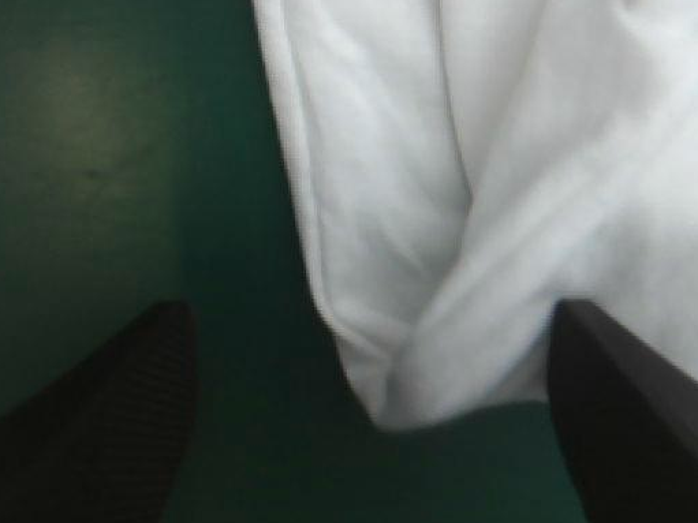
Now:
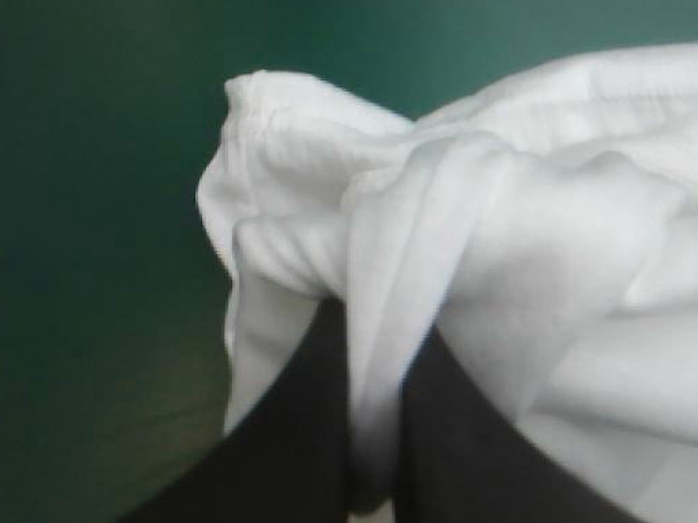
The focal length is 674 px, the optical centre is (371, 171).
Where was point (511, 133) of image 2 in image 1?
out of view
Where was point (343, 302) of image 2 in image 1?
moved
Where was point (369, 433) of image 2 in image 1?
moved
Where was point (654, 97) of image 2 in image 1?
out of view
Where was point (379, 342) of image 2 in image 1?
moved
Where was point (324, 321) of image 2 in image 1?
on the gripper
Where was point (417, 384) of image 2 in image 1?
on the gripper
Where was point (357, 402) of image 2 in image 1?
moved
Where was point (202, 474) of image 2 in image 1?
on the gripper
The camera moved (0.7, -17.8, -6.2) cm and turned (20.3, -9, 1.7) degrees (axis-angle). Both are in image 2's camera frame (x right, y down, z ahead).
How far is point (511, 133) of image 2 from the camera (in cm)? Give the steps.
Match in image 1: out of view, so can't triangulate
Depth by eye: about 18.0 cm
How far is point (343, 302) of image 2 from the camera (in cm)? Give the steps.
Match in image 1: it moved, so can't triangulate
Depth by eye: about 11.2 cm
